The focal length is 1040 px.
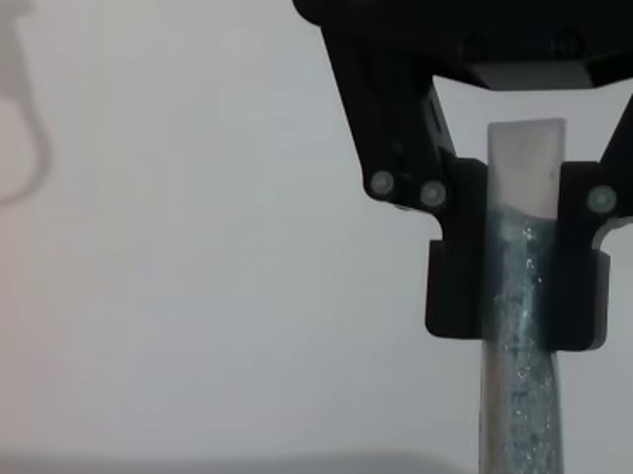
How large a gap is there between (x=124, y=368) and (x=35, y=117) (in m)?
0.100

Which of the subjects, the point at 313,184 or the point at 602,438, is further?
the point at 313,184

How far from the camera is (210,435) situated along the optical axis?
310mm

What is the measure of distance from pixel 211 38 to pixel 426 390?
14.7cm

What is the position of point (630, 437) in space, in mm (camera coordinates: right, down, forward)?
(88, 57, 299)

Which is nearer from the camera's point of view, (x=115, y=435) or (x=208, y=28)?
(x=115, y=435)

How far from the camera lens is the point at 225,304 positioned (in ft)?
1.073

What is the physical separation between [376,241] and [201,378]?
0.229ft

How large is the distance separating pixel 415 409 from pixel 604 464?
54 mm

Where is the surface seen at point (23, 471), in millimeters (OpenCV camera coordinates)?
(-89, 71, 311)

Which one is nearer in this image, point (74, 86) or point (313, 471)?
point (313, 471)

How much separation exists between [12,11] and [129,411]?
6.32 inches

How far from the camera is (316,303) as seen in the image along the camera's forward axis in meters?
0.324

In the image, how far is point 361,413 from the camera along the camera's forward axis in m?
0.309

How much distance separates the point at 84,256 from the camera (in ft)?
1.111

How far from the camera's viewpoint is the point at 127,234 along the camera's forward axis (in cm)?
34.1

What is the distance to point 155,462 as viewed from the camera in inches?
12.14

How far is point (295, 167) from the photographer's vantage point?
0.345 m

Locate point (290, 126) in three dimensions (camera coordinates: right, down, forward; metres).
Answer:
(-0.009, -0.037, 0.351)

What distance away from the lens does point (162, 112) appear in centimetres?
35.8

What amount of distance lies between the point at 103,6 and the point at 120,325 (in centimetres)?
12.4
